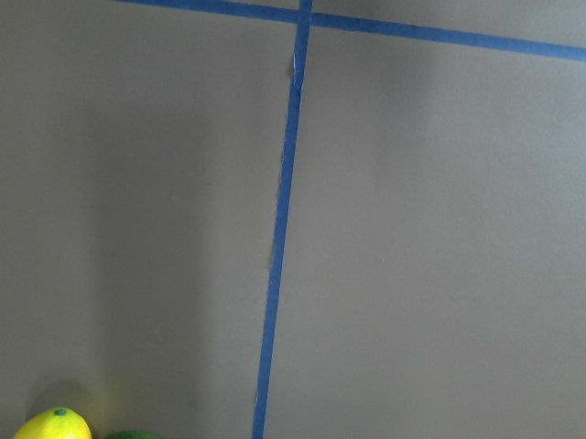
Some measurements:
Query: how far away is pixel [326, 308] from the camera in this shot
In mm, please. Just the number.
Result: 363
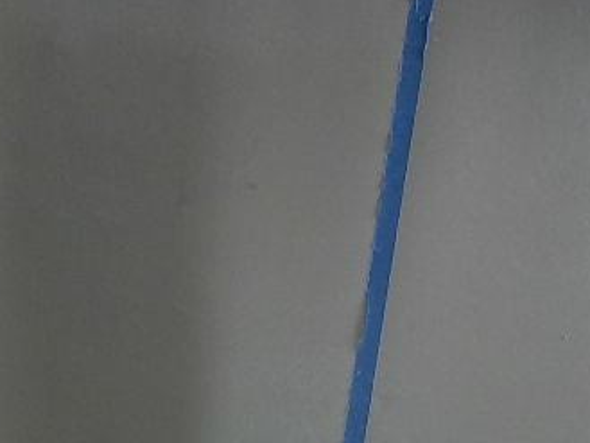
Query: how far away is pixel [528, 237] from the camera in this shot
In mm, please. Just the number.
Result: 368
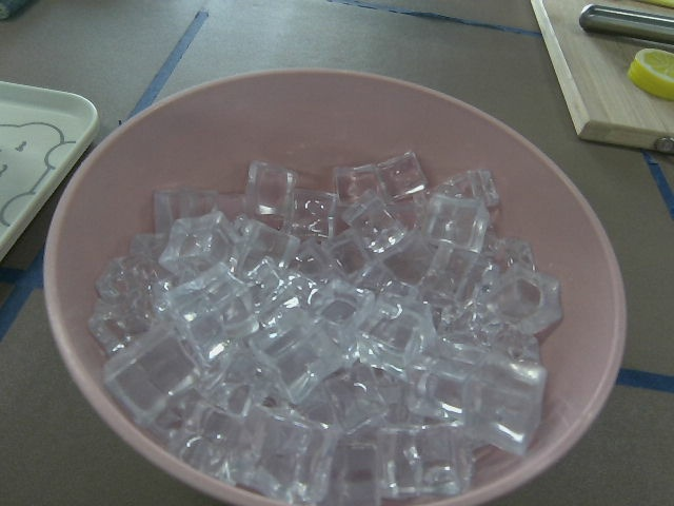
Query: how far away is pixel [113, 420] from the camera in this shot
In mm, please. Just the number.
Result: 127
